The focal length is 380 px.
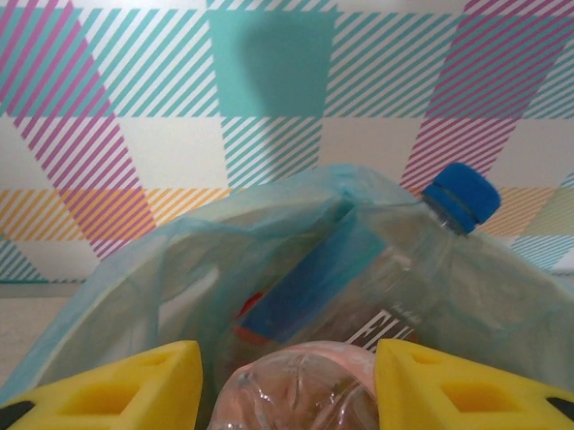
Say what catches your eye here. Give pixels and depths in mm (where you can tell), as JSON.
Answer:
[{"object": "blue-capped bottle", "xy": [460, 192], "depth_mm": 170}, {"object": "clear crumpled bottle", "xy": [301, 405]}, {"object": "teal liner", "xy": [155, 275], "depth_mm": 182}]

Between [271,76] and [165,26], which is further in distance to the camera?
[271,76]

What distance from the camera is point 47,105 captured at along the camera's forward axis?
305mm

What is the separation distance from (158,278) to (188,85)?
17.5 centimetres

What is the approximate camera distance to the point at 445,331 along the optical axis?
8.74 inches

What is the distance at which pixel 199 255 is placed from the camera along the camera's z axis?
0.191m

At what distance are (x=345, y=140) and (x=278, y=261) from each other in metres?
0.168

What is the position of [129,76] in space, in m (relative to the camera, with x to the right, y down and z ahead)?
(-0.120, -0.106, 0.289)

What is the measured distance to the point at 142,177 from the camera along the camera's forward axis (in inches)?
14.70

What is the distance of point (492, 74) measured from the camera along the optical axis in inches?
11.75

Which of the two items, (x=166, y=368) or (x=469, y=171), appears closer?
(x=166, y=368)

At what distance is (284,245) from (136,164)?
0.704ft

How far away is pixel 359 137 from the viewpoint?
1.128 feet

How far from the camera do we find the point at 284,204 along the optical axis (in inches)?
7.64

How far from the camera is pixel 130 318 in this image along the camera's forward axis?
0.581ft

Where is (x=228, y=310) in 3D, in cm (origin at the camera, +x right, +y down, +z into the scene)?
(-3.5, 5.7, 22.8)

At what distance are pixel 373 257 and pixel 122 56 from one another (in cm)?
22.8

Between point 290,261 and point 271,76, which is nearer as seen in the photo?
point 290,261
